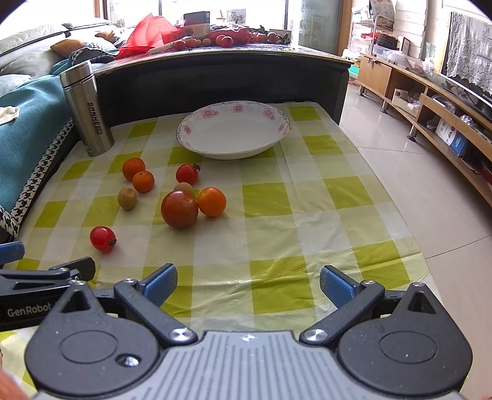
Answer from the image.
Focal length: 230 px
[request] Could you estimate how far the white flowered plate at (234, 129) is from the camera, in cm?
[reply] About 37.6 centimetres from the camera.
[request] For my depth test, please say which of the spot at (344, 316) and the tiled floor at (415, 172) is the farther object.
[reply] The tiled floor at (415, 172) lies farther out.
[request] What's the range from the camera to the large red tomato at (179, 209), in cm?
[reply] Maybe 23.0 centimetres.
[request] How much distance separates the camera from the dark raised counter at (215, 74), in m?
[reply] Roughly 0.389 metres.
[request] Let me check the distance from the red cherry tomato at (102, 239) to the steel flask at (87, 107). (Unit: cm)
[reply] roughly 25.7 centimetres
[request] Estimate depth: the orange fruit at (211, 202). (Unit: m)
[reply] Maybe 0.245 metres.
